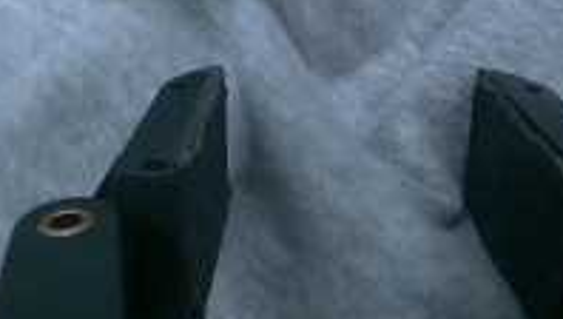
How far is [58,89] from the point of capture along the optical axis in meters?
0.111

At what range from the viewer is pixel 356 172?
101 mm

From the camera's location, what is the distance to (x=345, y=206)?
9.9 centimetres

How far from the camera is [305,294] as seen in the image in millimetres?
98

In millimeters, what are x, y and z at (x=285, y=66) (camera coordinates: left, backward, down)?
(-1, -116, -18)

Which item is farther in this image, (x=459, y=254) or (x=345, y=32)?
(x=345, y=32)

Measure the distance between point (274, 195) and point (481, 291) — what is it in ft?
0.116

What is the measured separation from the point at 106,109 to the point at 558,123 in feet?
0.246

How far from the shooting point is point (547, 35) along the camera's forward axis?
0.366 feet

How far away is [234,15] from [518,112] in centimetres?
6.3

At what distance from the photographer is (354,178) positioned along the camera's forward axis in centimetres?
10.1

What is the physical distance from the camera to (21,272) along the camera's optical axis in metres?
0.062

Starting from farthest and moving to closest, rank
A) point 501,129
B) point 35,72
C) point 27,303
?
point 35,72
point 501,129
point 27,303

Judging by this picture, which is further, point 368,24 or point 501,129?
point 368,24

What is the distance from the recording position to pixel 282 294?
0.099 m

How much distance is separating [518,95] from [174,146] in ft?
0.164

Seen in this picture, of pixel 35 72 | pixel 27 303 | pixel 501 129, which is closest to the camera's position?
pixel 27 303

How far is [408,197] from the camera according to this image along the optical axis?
0.329ft

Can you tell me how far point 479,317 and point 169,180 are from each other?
0.164ft

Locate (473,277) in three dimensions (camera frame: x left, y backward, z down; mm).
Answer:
(-29, -93, 17)

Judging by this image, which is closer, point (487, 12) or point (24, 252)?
point (24, 252)

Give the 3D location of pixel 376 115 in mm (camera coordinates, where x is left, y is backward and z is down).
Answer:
(-17, -111, -8)

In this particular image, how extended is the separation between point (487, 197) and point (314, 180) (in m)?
0.027
